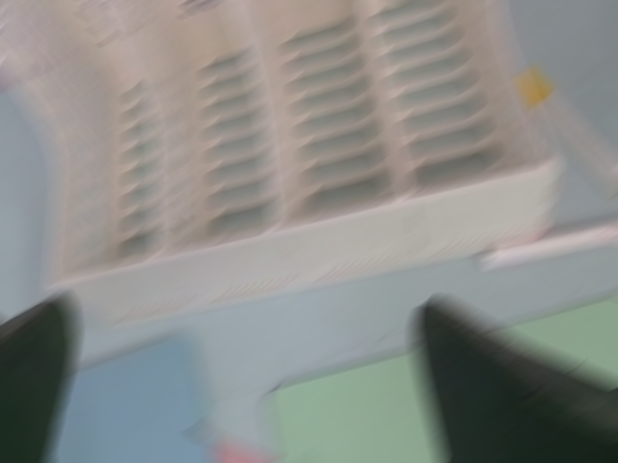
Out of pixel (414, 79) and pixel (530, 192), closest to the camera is pixel (530, 192).
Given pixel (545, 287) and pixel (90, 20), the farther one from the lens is pixel (90, 20).
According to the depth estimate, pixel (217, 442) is 40.9 centimeters from the camera.
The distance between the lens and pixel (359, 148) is 48.4 centimeters.
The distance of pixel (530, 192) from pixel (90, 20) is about 38.3 centimeters.
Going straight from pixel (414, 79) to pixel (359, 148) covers 7.4 centimeters.
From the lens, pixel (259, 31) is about 46.9 centimeters away.
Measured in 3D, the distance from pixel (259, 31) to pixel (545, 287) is 27.7 centimeters.
